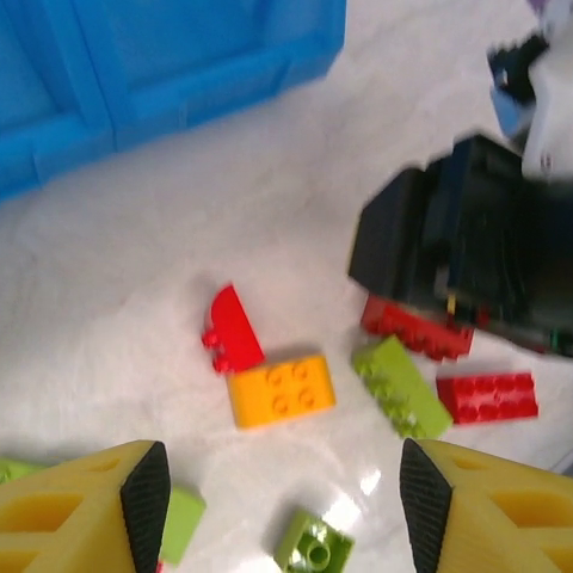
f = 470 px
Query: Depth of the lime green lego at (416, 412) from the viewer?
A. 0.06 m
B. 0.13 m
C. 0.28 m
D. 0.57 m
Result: C.
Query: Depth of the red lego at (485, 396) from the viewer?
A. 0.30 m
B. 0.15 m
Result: A.
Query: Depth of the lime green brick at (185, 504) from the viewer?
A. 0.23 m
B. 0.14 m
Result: A.
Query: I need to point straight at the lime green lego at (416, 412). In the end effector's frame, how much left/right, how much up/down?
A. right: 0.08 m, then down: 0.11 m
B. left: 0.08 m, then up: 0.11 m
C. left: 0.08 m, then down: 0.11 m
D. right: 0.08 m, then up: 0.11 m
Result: A.
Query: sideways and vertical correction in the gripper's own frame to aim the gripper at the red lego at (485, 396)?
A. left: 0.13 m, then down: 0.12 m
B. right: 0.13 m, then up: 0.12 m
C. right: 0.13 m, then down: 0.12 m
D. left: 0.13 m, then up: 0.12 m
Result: C.
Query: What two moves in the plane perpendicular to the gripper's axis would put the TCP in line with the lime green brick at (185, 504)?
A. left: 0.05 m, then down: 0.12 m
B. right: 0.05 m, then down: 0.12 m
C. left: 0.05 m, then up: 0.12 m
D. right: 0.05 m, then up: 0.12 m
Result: A.
